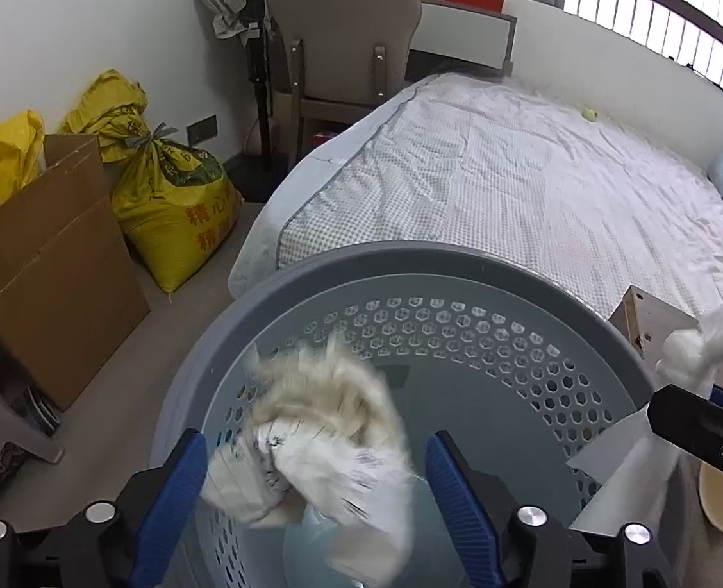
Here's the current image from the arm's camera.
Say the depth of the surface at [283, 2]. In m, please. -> Approximately 0.940 m.
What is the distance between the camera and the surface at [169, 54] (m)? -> About 1.030 m from the camera.
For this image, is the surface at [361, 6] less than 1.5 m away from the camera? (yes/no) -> yes
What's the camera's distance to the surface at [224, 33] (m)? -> Its depth is about 1.044 m.
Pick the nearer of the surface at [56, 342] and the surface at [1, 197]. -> Going with the surface at [1, 197].
